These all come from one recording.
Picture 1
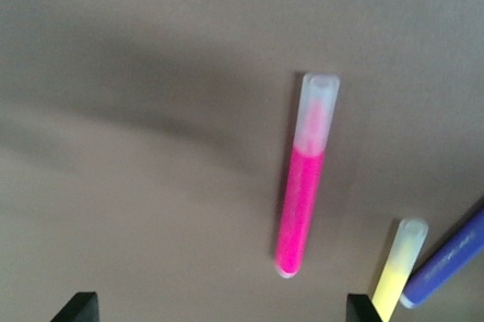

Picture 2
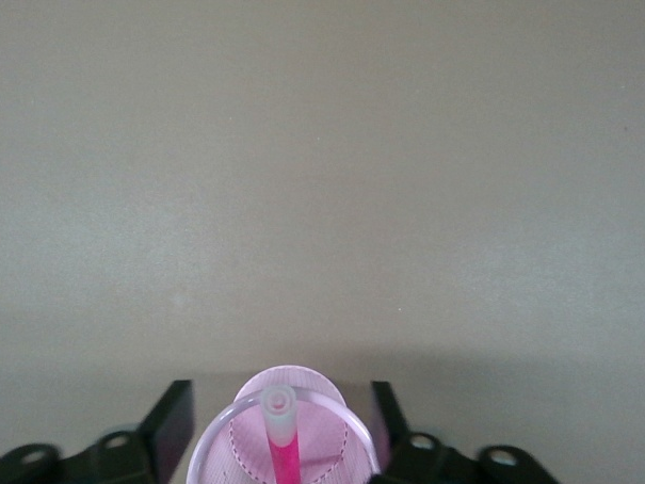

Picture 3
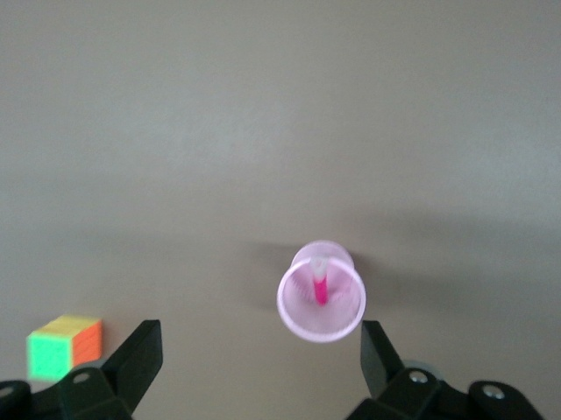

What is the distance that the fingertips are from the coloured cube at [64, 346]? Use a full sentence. Measured at the fingertips, my distance to the coloured cube at [64, 346] is 15.8 in.
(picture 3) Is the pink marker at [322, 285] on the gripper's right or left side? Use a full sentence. In the photo, the pink marker at [322, 285] is found to the right of the gripper.
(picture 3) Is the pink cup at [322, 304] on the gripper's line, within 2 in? No.
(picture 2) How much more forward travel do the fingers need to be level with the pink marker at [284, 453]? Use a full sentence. The axial distance from the jaws to the pink marker at [284, 453] is 1.5 in.
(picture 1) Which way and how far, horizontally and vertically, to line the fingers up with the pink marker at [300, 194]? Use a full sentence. Depth aside, aligning with the pink marker at [300, 194] needs a move of 1.4 in right and 1.6 in up.
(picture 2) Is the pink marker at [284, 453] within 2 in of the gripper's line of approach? Yes.
